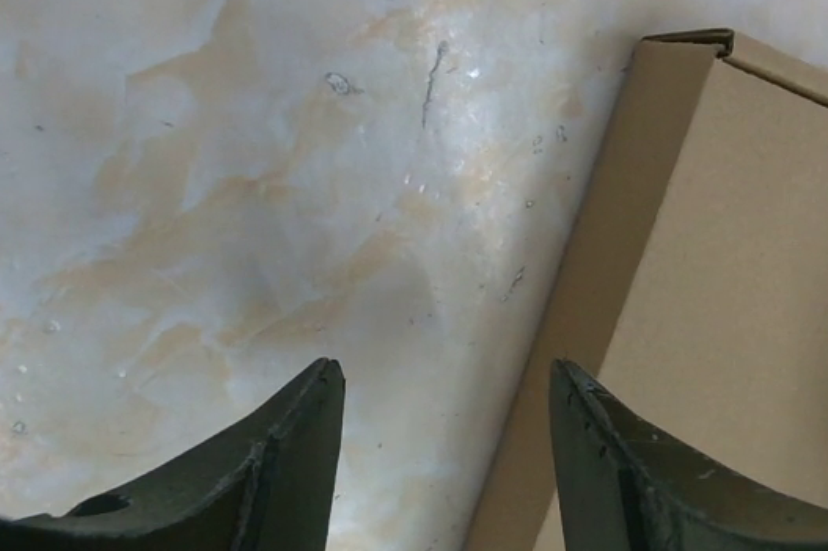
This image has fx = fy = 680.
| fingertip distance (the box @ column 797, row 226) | 3.8 inches |
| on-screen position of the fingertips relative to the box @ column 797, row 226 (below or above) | below |
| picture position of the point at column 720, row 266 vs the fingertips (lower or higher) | higher |
